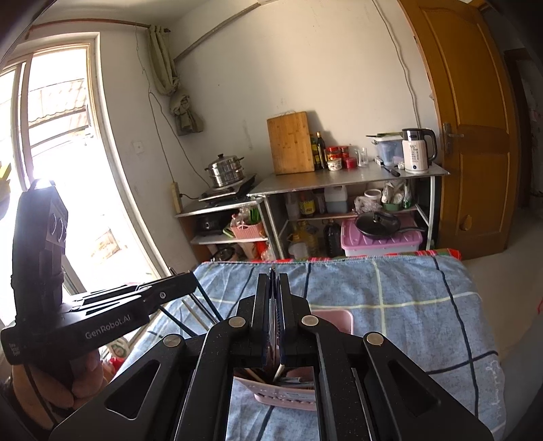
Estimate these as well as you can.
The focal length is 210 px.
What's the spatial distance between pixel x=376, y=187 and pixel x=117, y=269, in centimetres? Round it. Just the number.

351

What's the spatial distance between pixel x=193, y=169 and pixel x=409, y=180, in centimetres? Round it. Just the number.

170

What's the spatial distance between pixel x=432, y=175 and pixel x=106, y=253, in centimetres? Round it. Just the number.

465

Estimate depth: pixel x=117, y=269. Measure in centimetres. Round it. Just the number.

258

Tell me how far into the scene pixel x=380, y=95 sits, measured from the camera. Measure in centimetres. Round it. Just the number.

108

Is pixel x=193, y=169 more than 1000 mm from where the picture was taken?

yes

